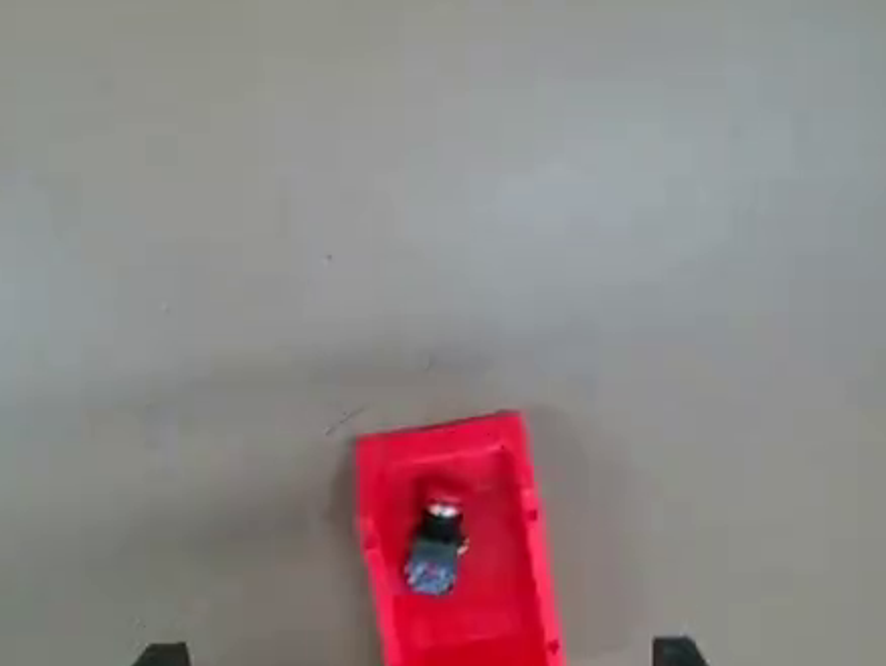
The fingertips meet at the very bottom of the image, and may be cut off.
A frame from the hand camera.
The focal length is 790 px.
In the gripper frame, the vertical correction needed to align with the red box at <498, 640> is 18 centimeters down.
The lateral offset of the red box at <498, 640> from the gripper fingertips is 3 centimeters right.
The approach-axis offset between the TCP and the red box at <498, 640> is 39 centimeters.
